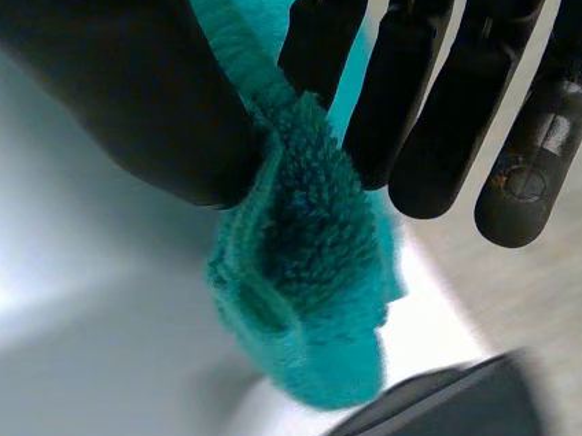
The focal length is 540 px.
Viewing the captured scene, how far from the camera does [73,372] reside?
0.752 feet

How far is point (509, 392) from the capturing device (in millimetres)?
316

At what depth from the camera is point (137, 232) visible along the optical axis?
0.300 meters

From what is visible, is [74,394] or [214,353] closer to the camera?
[74,394]

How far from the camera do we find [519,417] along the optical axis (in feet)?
1.030

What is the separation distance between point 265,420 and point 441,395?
0.103 m

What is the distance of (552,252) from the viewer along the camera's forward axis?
520mm

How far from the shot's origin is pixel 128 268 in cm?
28.2

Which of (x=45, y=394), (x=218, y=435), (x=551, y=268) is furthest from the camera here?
(x=551, y=268)

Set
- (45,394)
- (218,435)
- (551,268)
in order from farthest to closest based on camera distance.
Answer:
(551,268), (218,435), (45,394)

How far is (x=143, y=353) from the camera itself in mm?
258

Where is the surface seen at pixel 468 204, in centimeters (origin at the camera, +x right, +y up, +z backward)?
(18.8, 1.4, -55.8)

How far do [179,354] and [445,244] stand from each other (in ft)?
1.236

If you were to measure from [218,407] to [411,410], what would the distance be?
0.347ft

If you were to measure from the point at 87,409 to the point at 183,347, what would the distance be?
0.061 metres

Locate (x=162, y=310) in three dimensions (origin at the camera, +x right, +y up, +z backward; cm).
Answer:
(-6.4, -4.7, -28.1)

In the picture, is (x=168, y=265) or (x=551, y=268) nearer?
(x=168, y=265)

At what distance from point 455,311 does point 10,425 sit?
470 millimetres

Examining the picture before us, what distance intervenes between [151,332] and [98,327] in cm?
2.7

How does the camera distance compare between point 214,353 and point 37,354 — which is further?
point 214,353

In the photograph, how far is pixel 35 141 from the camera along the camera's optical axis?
0.286 m

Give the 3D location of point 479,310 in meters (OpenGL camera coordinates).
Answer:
(0.204, -0.100, -0.566)

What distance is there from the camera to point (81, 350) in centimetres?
23.8
